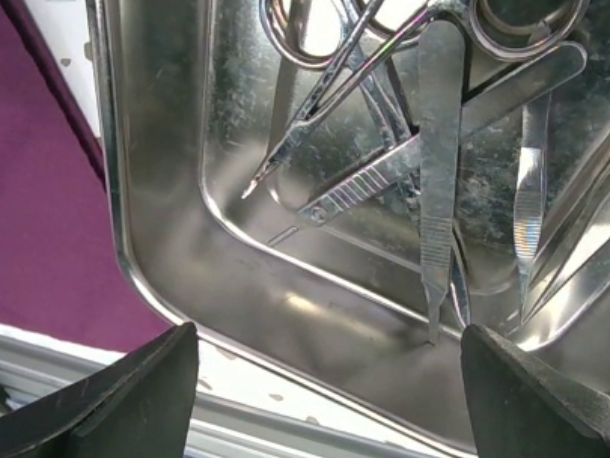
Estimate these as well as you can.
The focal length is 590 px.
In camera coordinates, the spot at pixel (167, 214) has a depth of 215 mm.
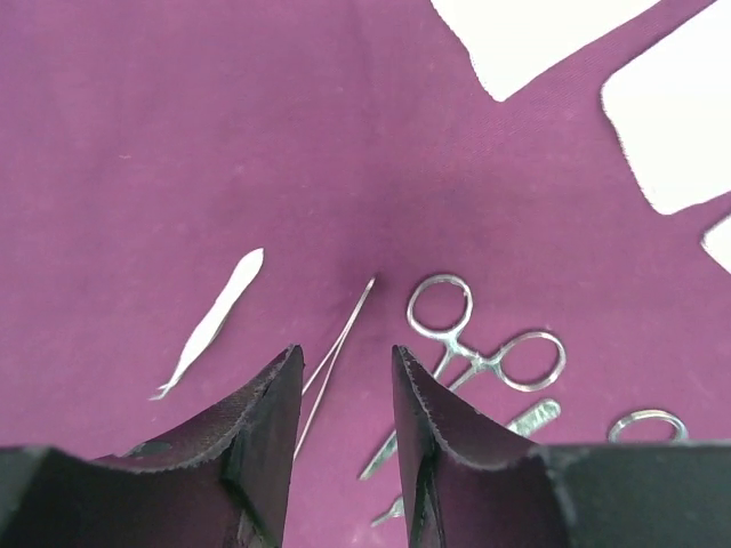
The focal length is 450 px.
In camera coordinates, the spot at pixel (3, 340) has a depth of 234 mm.
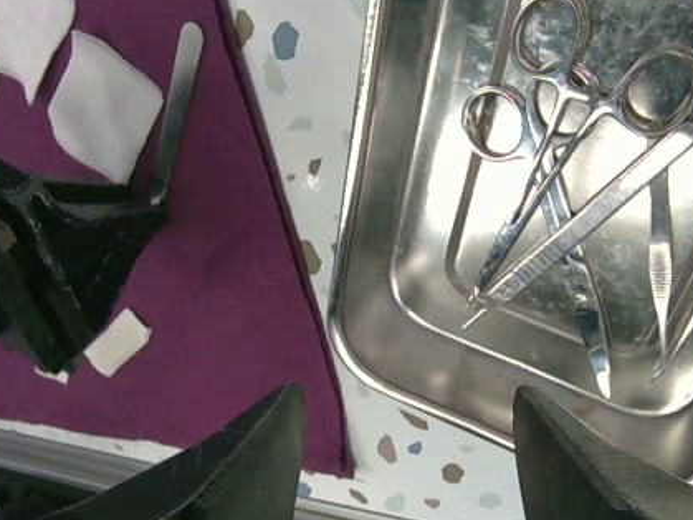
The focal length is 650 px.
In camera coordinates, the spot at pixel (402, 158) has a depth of 274 mm.
